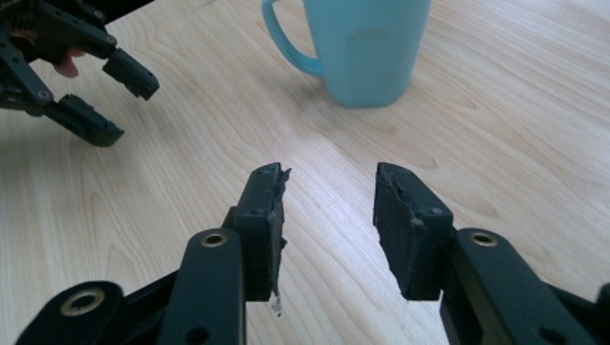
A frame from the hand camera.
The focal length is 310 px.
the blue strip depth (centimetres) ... Not found
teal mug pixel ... column 358, row 46
